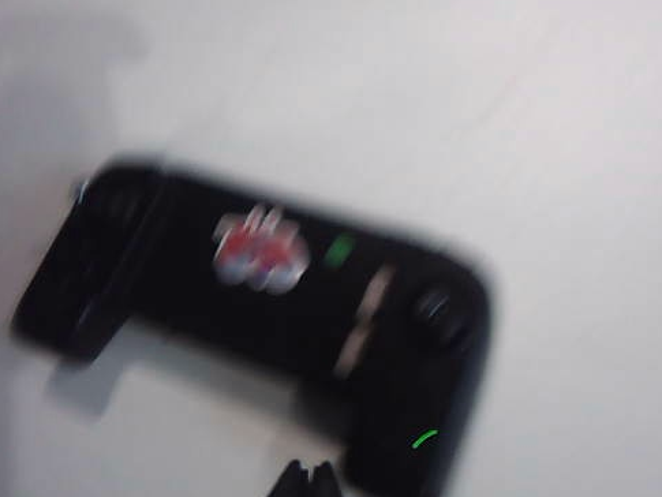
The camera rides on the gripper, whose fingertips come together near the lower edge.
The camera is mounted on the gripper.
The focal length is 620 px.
(1) The blurred remote control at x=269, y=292 — how far ahead of the fingertips along the approach axis?
[A] 164 mm
[B] 77 mm
[C] 755 mm
[D] 352 mm
Solution: A
(2) How much lateral travel brings the tool tip in line with the blurred remote control?
[A] left by 40 mm
[B] right by 40 mm
Solution: A
